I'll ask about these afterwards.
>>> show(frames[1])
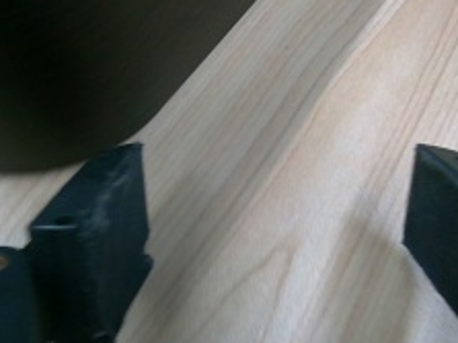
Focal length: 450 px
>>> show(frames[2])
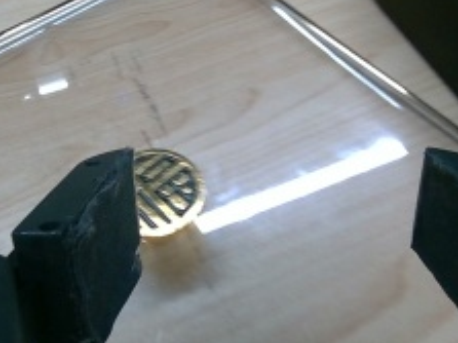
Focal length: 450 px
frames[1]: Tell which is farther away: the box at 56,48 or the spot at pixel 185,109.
the spot at pixel 185,109
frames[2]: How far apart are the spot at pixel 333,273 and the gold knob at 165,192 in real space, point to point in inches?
about 2.7 inches
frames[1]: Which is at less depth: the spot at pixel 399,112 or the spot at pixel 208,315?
the spot at pixel 208,315
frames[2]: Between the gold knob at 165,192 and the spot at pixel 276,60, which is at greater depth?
the spot at pixel 276,60
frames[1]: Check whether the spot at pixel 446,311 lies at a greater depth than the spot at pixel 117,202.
yes
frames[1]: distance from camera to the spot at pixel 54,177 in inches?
about 4.2 inches
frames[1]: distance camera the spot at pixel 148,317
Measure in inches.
about 3.7 inches
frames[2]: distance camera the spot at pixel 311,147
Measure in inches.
about 7.5 inches
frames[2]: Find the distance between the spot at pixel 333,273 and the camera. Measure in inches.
about 6.3 inches
